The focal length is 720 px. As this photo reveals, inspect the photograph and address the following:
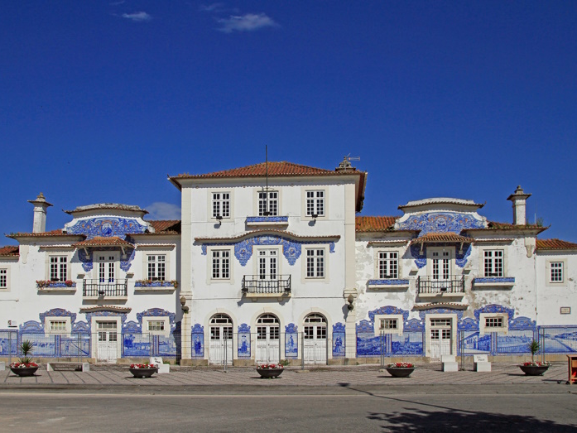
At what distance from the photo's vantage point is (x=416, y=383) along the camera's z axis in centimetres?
2704

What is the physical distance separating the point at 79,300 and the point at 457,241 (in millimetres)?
19721

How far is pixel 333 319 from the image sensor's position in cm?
3578

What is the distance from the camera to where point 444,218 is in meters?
37.1

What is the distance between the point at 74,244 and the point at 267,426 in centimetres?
2320

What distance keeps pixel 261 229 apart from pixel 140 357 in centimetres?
908

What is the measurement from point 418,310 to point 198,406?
58.2 feet

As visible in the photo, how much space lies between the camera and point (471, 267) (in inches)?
1448

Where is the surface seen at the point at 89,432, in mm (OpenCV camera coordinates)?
(-4643, 5049, 16778)

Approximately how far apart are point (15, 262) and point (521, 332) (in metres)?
26.7

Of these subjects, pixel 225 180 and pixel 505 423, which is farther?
pixel 225 180

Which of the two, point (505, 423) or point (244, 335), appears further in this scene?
point (244, 335)

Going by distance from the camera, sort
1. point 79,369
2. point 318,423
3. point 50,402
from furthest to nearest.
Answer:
point 79,369 → point 50,402 → point 318,423

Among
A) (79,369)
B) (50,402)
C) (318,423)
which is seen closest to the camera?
(318,423)

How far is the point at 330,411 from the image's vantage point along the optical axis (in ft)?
64.8

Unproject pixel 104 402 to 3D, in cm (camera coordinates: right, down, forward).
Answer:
(-568, 576, 2219)

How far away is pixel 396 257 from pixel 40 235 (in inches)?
739

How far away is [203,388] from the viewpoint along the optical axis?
26405 millimetres

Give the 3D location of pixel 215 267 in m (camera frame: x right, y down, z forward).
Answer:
(-3.70, 2.61, 36.56)

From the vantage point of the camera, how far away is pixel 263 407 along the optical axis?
2070cm

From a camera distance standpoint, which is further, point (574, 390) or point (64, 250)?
point (64, 250)

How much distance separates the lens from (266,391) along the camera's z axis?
25696 millimetres

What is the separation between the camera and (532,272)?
36512 mm
